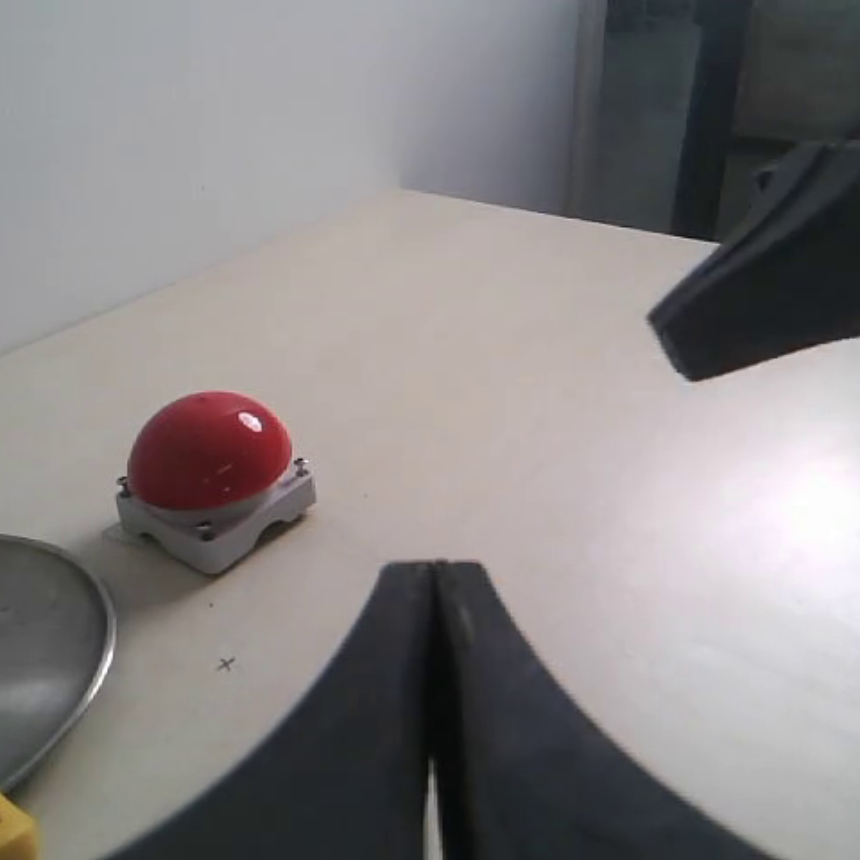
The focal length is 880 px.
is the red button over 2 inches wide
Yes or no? yes
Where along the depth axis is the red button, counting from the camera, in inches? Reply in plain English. Maybe 18.9 inches.
